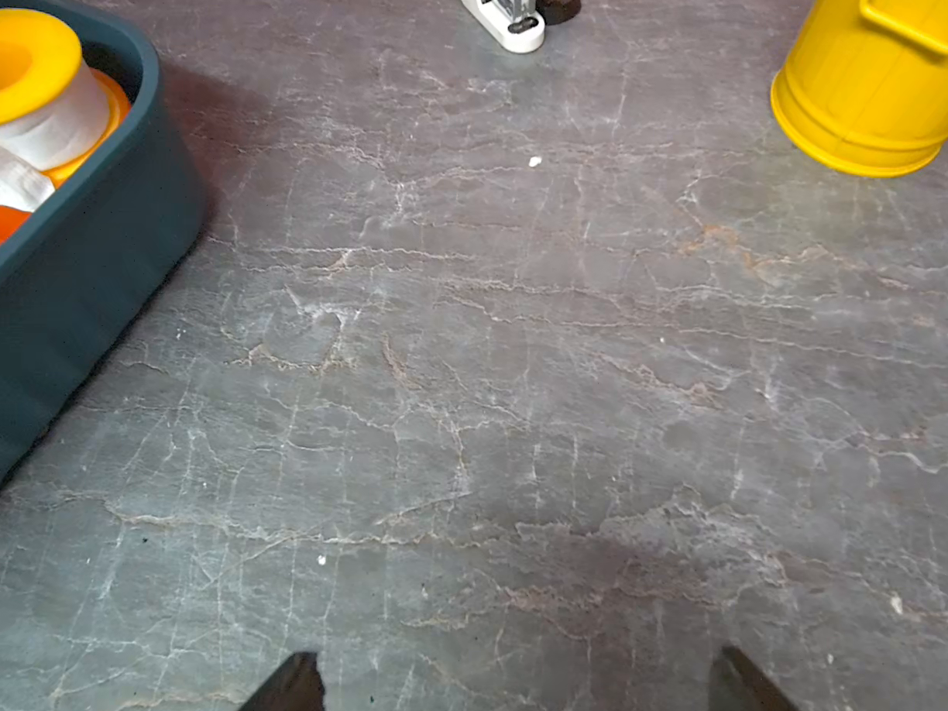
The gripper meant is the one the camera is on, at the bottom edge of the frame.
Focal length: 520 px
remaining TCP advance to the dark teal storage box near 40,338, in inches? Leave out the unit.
4.1
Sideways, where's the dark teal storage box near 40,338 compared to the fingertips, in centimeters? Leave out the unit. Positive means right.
-16.3
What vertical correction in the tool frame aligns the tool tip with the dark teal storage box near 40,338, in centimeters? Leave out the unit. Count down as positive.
-2.1
